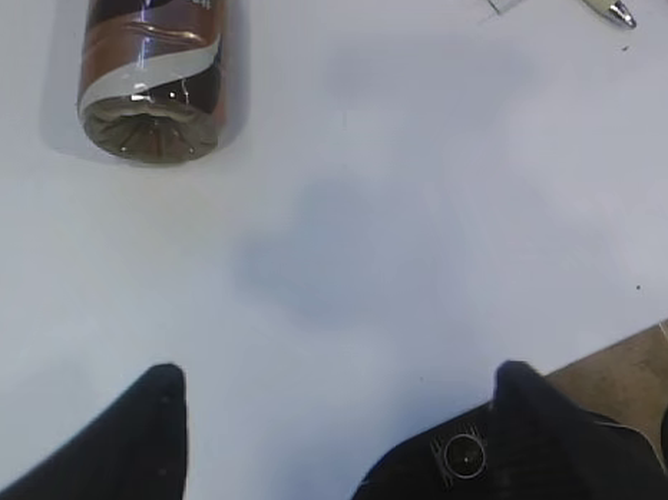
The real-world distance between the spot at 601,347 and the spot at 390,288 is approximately 0.101 m.
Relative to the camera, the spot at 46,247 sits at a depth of 0.300 m.
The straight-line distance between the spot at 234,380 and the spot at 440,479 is 0.096 m.
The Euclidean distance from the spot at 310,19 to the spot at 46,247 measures 0.163 m.
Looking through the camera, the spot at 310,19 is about 0.344 m away.
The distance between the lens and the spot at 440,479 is 0.302 m.
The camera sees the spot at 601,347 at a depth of 0.327 m.
